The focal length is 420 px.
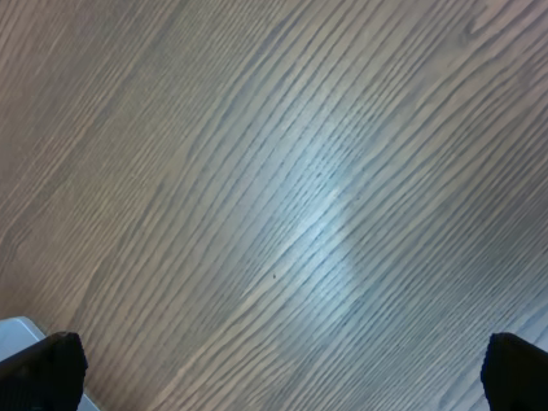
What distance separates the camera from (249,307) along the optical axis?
354 mm

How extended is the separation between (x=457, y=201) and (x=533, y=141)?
0.065 m

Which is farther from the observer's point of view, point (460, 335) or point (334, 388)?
point (334, 388)

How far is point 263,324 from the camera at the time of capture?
352mm

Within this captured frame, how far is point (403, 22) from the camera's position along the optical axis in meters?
0.313

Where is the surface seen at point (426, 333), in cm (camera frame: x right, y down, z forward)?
(11.6, 9.7, 31.8)

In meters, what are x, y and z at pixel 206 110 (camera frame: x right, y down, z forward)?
(-0.057, -0.080, 0.358)

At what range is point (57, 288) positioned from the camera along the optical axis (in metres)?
0.406

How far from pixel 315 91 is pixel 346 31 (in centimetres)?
5.1

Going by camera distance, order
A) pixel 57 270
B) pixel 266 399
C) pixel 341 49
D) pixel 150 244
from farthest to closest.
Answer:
pixel 57 270
pixel 150 244
pixel 266 399
pixel 341 49

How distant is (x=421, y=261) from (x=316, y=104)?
0.146 meters

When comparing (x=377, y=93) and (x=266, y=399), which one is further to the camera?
(x=266, y=399)

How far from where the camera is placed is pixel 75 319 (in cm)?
40.2

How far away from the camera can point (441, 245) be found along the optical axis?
0.312 metres

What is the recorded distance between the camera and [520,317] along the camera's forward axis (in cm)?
30.0

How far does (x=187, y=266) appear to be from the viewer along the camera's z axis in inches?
14.49

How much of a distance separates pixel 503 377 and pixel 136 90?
36.3 centimetres

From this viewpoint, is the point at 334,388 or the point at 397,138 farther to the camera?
the point at 334,388

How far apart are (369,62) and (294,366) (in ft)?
0.818

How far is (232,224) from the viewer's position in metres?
0.355

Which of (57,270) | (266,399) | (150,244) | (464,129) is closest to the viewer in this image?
(464,129)

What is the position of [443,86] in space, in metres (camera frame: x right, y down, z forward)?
(0.125, -0.088, 0.307)

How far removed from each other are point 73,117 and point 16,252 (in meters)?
0.148
